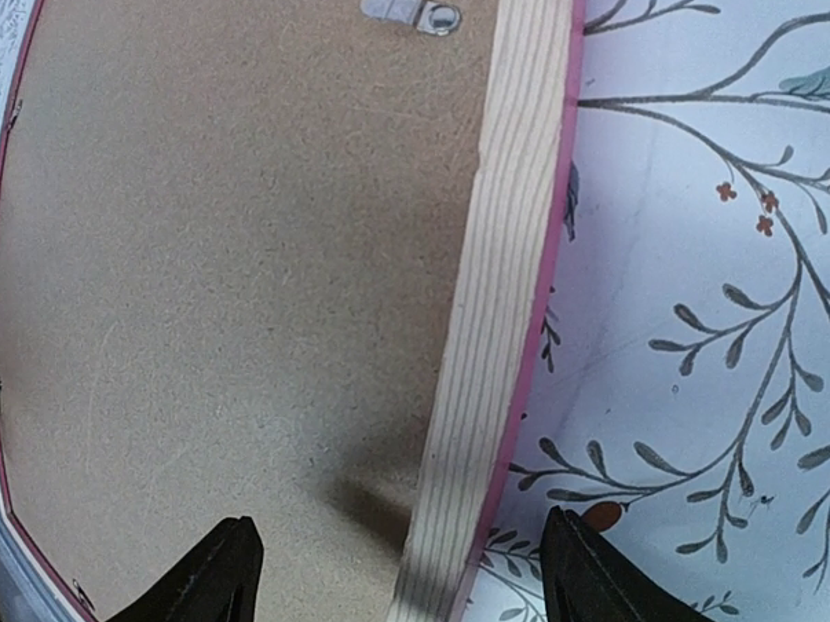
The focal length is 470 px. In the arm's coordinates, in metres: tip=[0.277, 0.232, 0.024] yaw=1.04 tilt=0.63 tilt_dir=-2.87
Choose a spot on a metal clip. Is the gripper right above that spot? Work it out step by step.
Metal clip: pixel (409, 8)
Where the gripper would land: (416, 524)
Offset right in the image ≈ 0.001 m
Offset up in the image ≈ 0.125 m
Image right, in the arm's axes = (cos(yaw), sin(yaw)) = (cos(1.04), sin(1.04)) = (0.506, 0.862)
Image up, in the arm's axes = (-sin(yaw), cos(yaw)) = (-0.862, 0.506)
Move = offset right × image right + offset up × image up = 0.001 × (0.506, 0.862) + 0.125 × (-0.862, 0.506) = (-0.107, 0.064) m
Goal = tip + move = (0.277, 0.232) + (-0.107, 0.064) = (0.170, 0.296) m
Length of the move = √((-0.107)² + 0.064²) = 0.125 m
Lined up (within 0.02 m)? 0.125 ≥ 0.02, so no
